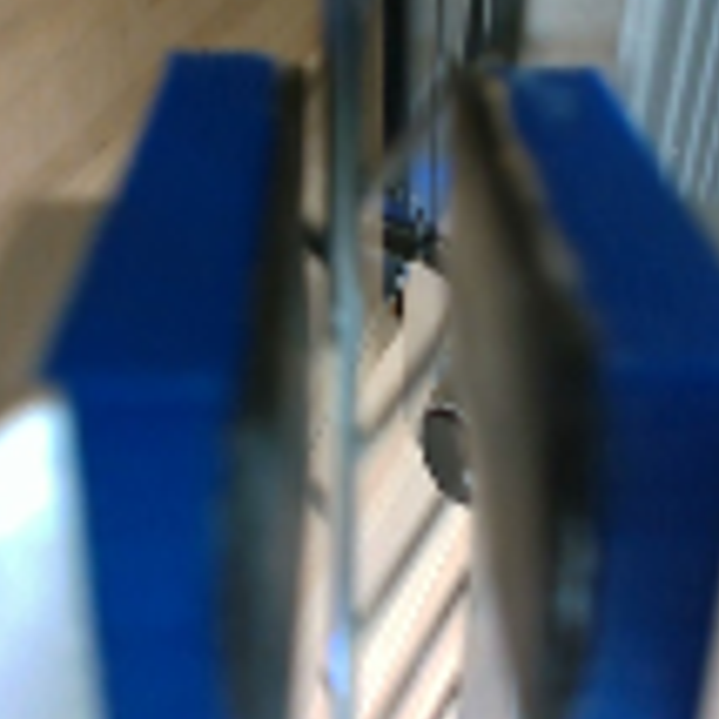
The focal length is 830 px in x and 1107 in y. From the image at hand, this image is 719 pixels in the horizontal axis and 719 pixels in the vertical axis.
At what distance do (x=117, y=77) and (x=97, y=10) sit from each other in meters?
0.011

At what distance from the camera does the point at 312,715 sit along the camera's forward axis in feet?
1.208

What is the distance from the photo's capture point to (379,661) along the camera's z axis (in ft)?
1.407

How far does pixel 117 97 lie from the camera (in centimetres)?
16.7

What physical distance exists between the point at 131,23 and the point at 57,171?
0.026 meters

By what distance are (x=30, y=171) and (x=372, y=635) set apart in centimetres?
29.4

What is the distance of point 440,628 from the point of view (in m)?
0.504

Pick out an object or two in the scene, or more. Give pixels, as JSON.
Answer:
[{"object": "thin metal handle", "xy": [346, 265]}]

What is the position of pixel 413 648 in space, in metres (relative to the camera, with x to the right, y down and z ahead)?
(0.031, 0.124, 0.471)

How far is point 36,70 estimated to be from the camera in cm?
15.0

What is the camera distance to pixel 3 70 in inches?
5.68

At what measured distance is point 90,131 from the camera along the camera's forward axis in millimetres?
164

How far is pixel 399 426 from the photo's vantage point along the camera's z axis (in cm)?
36.1

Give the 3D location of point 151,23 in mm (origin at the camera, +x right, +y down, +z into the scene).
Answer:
(-42, -50, 169)
